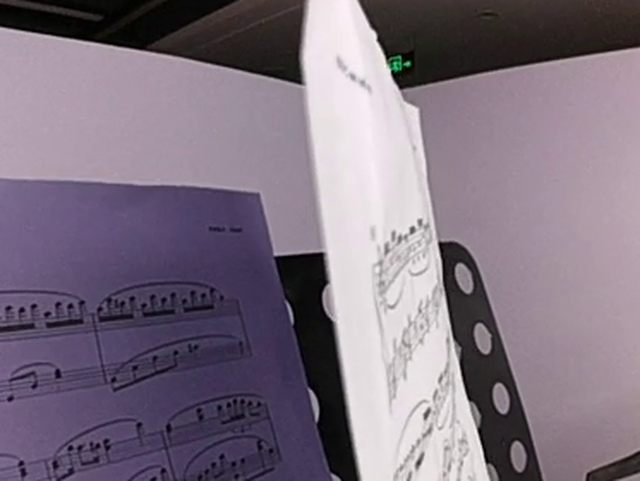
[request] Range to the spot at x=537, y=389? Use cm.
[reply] Its depth is about 78.2 cm.
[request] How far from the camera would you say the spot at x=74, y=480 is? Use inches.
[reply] Depth: 6.8 in.
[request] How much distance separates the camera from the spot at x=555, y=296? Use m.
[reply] It's roughly 0.768 m from the lens.
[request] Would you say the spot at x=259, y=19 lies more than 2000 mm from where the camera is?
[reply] yes
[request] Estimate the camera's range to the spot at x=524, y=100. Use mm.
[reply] The camera is 796 mm from the spot at x=524, y=100.
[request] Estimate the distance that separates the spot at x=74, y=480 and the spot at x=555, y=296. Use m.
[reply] approx 0.722 m
